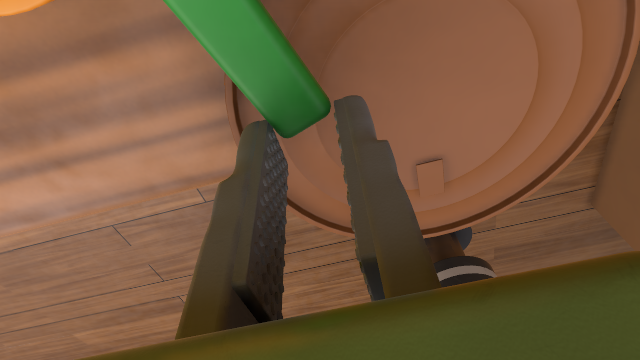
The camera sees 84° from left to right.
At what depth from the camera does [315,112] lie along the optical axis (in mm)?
120

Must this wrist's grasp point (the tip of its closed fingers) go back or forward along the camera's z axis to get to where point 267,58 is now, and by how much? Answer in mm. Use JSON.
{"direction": "back", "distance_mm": 36}

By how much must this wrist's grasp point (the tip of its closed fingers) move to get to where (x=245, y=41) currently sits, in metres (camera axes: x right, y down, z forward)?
(-0.017, -0.015, -0.039)

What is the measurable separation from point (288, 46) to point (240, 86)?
0.02 metres

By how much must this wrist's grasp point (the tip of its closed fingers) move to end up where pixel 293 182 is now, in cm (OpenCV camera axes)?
(-1.0, 2.8, 4.8)

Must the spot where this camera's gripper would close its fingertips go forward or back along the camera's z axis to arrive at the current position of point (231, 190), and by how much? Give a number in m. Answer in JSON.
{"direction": "back", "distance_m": 0.046}

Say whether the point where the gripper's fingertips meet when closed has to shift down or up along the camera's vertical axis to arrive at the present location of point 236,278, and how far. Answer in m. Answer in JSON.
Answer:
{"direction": "down", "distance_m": 0.047}

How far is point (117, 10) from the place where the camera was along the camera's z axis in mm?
186

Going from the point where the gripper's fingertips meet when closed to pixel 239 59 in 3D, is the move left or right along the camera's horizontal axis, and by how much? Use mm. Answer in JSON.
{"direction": "left", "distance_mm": 20}

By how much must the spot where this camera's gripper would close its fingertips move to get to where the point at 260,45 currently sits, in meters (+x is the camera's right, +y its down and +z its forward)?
(-0.013, -0.014, -0.039)

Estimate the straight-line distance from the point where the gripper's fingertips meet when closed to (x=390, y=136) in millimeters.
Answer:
52

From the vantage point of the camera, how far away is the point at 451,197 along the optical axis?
0.20 m

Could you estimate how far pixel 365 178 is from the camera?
0.283 ft

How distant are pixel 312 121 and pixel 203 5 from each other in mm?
47

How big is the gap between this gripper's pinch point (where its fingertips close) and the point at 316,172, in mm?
50

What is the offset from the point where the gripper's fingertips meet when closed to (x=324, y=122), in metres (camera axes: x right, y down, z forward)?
(0.007, -0.001, 0.026)

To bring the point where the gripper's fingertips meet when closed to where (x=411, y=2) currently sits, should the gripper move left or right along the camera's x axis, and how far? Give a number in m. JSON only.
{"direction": "right", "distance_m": 0.040}

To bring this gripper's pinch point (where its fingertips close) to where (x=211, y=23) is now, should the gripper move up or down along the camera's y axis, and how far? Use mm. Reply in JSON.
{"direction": "up", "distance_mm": 18}

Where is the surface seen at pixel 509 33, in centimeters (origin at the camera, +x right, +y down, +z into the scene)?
(7.9, -6.1, 14.8)

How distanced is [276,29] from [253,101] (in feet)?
0.08
